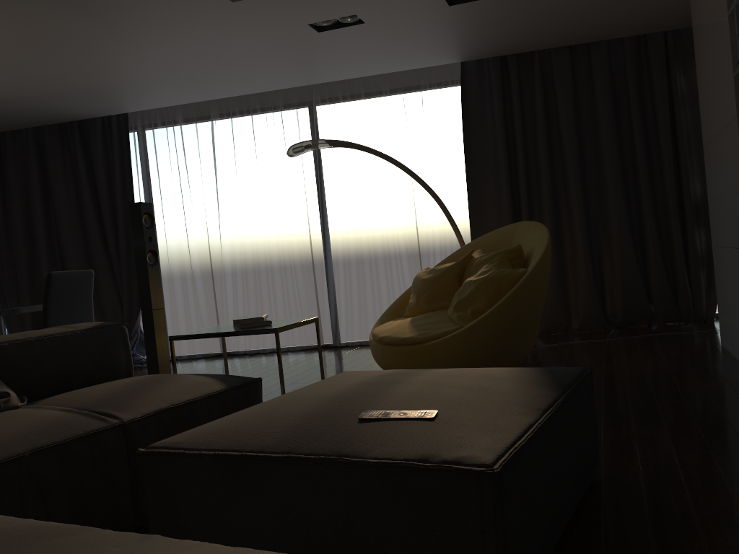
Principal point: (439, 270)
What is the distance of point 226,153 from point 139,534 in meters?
5.84

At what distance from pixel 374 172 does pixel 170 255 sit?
2.32 meters

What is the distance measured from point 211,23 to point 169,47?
0.56 meters

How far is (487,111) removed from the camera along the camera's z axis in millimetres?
5740

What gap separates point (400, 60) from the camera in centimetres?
538

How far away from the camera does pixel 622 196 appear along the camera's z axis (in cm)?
553

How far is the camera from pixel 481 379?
1988mm

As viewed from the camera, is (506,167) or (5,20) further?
(506,167)

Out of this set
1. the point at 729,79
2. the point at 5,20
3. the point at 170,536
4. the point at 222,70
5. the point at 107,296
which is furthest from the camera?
the point at 107,296

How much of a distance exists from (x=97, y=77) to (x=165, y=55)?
77 centimetres

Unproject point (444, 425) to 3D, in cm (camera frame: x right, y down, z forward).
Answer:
(1, 38, 156)

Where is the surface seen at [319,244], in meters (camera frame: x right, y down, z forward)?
(-1.21, -0.26, 6.40)

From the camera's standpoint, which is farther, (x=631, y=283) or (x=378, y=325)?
(x=631, y=283)

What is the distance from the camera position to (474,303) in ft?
12.1

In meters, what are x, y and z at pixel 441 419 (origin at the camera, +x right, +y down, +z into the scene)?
(0.00, 0.38, 1.60)

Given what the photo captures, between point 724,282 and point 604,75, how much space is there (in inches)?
89.0

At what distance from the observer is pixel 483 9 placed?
174 inches

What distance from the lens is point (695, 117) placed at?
5.43 meters

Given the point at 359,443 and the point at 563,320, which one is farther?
the point at 563,320

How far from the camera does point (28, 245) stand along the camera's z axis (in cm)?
664

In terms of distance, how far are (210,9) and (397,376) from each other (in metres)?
3.01

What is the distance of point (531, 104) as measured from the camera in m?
5.69

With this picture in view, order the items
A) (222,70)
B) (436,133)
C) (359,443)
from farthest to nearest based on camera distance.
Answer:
1. (436,133)
2. (222,70)
3. (359,443)
